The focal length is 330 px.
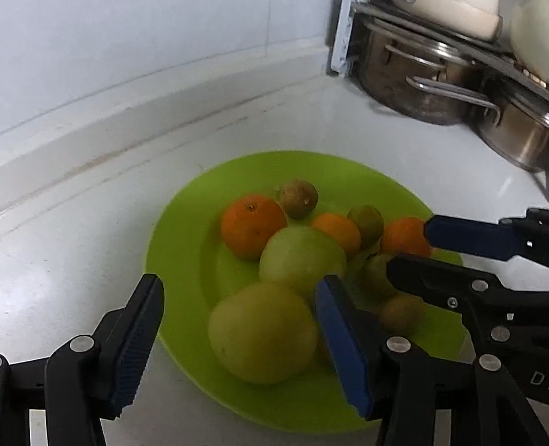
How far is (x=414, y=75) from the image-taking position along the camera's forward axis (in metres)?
0.36

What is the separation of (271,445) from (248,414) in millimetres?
28

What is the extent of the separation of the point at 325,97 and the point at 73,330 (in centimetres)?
39.6

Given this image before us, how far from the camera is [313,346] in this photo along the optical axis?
14.5cm

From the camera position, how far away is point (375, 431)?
0.15 m

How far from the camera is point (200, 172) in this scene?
282 millimetres

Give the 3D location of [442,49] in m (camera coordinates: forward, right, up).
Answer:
(0.324, 0.212, 0.205)

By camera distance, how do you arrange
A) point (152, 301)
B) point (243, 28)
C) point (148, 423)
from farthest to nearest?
point (243, 28), point (148, 423), point (152, 301)

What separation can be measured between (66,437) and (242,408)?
10.9 cm

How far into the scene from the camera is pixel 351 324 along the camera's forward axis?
9.0cm

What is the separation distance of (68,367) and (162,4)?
0.29 meters

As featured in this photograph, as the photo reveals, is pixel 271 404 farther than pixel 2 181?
No

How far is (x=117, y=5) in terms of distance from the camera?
20.6 centimetres

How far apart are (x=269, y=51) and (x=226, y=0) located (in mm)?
104

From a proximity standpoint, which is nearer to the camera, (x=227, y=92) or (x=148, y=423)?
(x=148, y=423)

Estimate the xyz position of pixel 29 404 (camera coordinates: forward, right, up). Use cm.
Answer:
(5.8, -6.2, -5.0)

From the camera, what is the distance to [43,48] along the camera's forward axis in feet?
0.59

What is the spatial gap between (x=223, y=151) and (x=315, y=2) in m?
0.27

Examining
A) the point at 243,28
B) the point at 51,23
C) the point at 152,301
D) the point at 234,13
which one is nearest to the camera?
the point at 152,301

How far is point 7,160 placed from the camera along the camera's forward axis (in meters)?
0.20

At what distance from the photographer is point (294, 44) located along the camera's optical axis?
40.1 centimetres

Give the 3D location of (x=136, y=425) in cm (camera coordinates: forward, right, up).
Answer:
(13.8, -6.8, -10.9)

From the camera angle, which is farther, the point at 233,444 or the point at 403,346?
the point at 233,444
